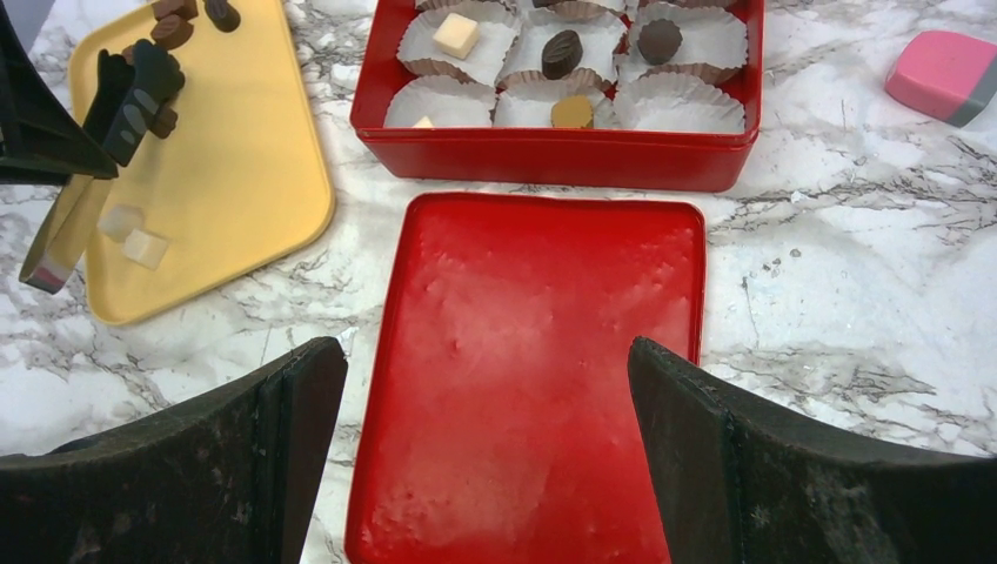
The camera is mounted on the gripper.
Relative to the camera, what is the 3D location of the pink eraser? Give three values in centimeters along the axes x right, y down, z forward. (25.9, -12.3, 29.6)
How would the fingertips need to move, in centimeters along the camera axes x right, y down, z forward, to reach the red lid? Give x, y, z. (0.7, 10.0, 16.0)
